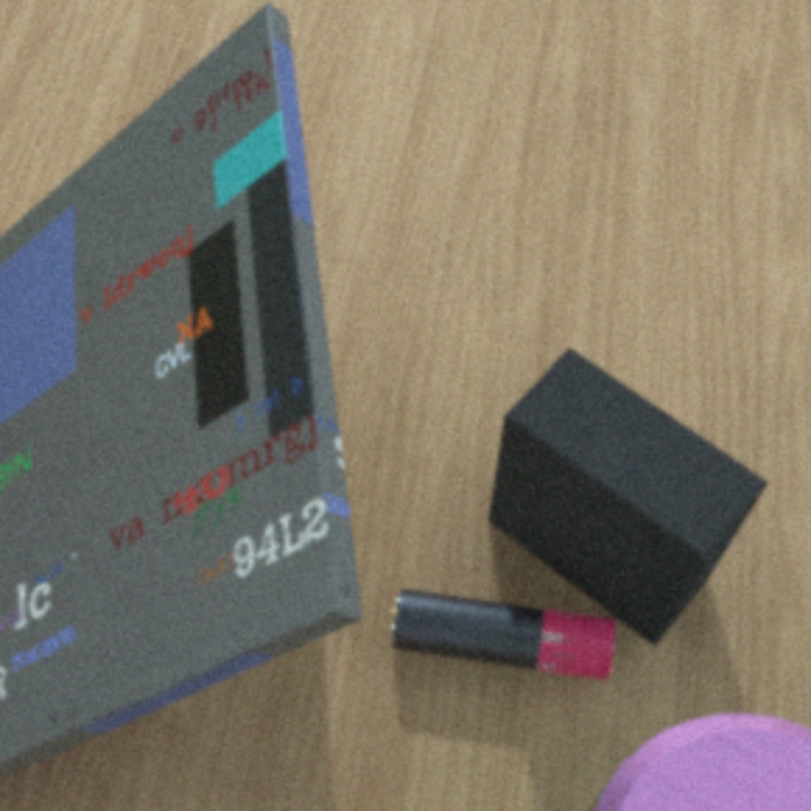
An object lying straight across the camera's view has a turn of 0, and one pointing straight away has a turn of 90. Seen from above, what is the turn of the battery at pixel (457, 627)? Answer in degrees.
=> approximately 9°
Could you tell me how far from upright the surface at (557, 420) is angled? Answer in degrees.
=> approximately 90°
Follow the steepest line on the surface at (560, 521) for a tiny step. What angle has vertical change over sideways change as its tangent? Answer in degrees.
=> approximately 90°
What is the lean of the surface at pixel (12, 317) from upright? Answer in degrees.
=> approximately 49°
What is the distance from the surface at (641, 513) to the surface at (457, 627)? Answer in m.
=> approximately 0.070 meters
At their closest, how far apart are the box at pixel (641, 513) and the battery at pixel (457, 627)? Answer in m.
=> approximately 0.005 meters
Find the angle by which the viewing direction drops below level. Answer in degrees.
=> approximately 59°
